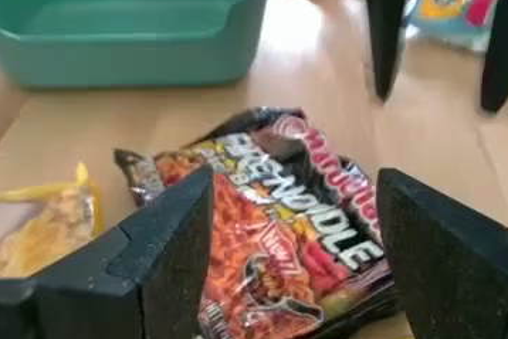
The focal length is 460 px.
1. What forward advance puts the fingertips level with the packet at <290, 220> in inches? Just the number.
3.4
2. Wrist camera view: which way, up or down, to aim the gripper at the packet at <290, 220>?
down
